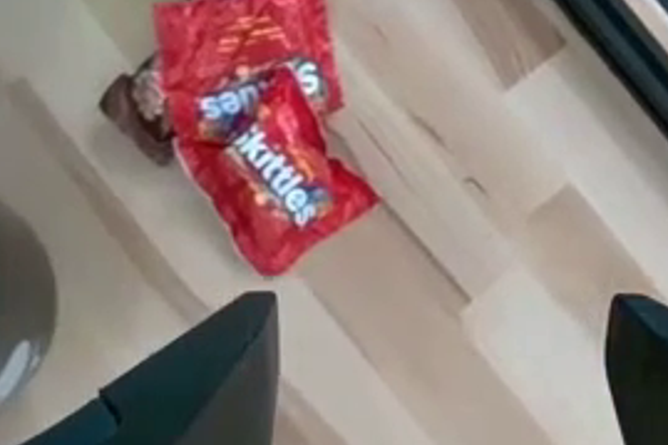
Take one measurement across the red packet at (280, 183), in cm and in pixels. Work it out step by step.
Physical span ≈ 6.3 cm
Edge pixels: (243, 130), (320, 241)
Span in pixels = √((320 − 243)² + (241 − 130)²) = 135 px
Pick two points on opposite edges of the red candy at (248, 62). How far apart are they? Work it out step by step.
Physical span ≈ 8.1 cm
Edge pixels: (163, 79), (331, 47)
Span in pixels = √((331 − 163)² + (79 − 47)²) = 171 px
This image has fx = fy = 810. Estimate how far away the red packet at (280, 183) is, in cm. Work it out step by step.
Depth = focal length × physical span / span in pixels = 810 × 6.3 / 135 = 37.8 cm
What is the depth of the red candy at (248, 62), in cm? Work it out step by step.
Depth = focal length × physical span / span in pixels = 810 × 8.1 / 171 = 38.4 cm
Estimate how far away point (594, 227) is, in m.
0.395
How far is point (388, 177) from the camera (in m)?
0.393
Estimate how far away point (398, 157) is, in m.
0.394
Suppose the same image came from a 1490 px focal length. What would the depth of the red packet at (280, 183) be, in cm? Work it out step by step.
Depth = focal length × physical span / span in pixels = 1490 × 6.3 / 135 = 69.5 cm
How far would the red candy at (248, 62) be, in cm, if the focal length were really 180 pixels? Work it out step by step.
Depth = focal length × physical span / span in pixels = 180 × 8.1 / 171 = 8.5 cm
